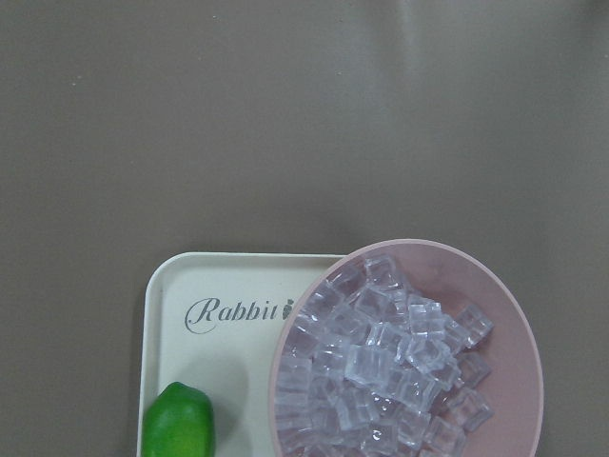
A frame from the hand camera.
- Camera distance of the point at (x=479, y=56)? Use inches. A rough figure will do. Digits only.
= 19
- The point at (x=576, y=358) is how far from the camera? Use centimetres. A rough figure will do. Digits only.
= 45
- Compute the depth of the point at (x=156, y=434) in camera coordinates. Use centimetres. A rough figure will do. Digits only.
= 29
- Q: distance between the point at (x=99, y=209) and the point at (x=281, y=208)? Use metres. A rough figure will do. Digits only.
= 0.14
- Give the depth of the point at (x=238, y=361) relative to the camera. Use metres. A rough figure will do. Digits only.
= 0.35
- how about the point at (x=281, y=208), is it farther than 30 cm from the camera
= yes
